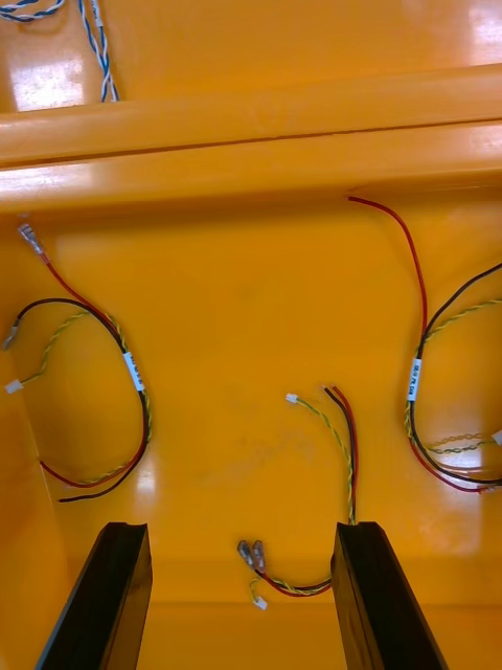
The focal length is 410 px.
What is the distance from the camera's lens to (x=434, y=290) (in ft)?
0.692

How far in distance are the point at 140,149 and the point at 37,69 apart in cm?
10.0

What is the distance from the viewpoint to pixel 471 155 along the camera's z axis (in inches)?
5.20

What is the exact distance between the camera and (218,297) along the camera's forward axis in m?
0.218

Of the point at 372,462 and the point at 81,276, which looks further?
the point at 372,462

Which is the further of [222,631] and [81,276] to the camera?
[222,631]

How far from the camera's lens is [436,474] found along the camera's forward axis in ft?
0.793

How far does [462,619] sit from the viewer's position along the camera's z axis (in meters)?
0.272

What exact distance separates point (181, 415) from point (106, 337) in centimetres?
6.2

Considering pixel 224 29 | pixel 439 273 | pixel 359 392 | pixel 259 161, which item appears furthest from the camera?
pixel 359 392

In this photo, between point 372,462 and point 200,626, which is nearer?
point 372,462

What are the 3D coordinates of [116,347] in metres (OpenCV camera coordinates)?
(-0.070, 0.007, 0.230)

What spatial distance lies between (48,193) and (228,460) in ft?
0.574

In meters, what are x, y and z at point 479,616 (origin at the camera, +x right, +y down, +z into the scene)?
(0.159, 0.189, 0.274)

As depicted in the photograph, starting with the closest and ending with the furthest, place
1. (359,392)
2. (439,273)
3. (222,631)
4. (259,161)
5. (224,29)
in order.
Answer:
(259,161) < (224,29) < (439,273) < (359,392) < (222,631)

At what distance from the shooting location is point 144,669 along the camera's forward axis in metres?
0.254

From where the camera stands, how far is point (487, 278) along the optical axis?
20.7 cm

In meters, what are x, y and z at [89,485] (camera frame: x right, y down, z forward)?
(-0.097, 0.096, 0.262)

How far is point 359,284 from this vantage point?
212 mm

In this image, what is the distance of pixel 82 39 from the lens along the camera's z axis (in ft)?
0.604

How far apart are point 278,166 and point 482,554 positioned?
272 mm

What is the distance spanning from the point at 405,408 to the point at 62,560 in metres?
0.248

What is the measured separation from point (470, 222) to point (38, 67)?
0.217m
